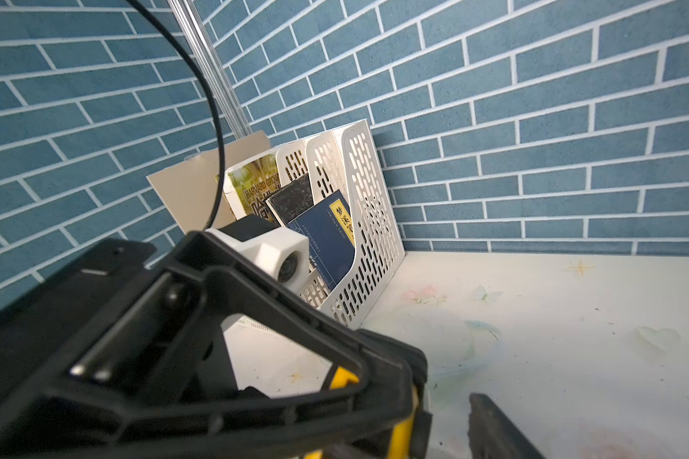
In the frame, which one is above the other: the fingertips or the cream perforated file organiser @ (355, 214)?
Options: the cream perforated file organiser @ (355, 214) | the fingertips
the cream perforated file organiser @ (355, 214)
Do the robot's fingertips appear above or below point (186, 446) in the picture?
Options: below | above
above
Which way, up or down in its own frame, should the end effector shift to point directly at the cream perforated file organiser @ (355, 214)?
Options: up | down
down
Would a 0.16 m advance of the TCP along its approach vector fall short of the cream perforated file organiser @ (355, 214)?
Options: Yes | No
Yes
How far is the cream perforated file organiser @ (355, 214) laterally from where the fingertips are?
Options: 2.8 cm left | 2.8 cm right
2.8 cm left
